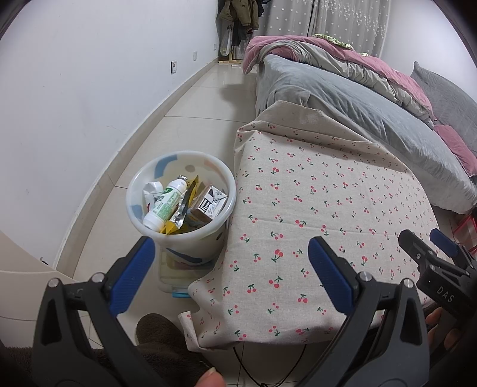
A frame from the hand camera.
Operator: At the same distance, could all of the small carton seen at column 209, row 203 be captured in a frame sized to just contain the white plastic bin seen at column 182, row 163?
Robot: Yes
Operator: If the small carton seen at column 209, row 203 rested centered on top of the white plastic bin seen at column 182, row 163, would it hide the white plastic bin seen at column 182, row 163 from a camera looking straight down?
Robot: No
